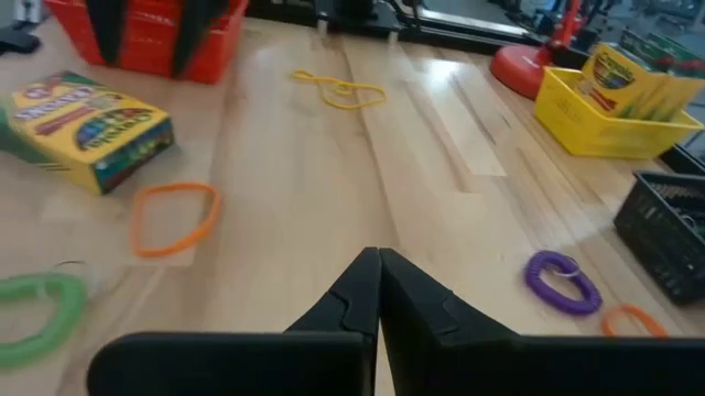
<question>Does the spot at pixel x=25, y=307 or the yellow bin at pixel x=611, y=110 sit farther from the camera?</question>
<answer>The yellow bin at pixel x=611, y=110</answer>
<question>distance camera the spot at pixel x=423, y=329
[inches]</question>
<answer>2.5 in</answer>
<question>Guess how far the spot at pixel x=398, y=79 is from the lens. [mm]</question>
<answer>453 mm</answer>
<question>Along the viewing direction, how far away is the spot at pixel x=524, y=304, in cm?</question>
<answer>24.4 cm</answer>
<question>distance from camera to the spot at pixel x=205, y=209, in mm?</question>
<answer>245 mm</answer>
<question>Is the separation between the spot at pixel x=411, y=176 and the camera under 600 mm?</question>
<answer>Yes</answer>
